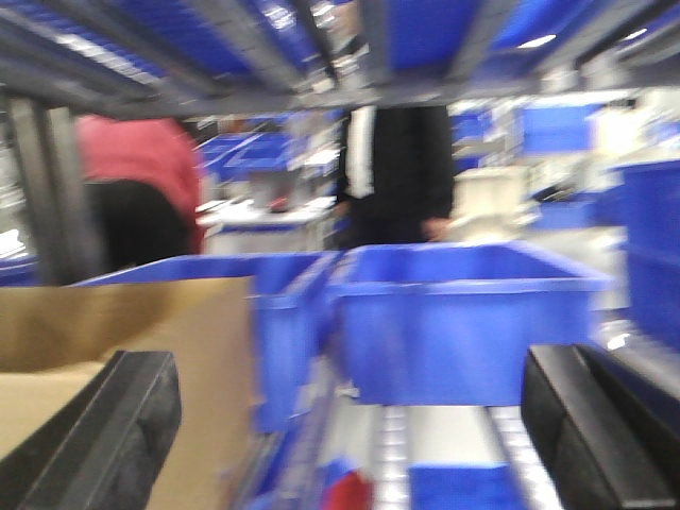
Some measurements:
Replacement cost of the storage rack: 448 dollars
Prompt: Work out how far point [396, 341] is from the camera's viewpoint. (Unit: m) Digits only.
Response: 0.705

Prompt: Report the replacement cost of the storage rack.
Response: The replacement cost of the storage rack is 448 dollars.

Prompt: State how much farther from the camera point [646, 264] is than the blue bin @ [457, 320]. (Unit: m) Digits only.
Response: 0.180

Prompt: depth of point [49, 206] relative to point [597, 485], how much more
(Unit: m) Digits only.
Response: 0.832

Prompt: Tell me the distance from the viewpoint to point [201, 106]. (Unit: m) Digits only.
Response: 0.936

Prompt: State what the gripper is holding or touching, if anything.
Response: The gripper doesn't appear to be holding anything; its jaws are open and empty.

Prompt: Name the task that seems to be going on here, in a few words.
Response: Picking or sorting items into containers

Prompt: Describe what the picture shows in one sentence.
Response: Between two dark gripper jaws, a blurry indoor view shows blue plastic bins and a cardboard box on a metal rack, with two people standing behind it.

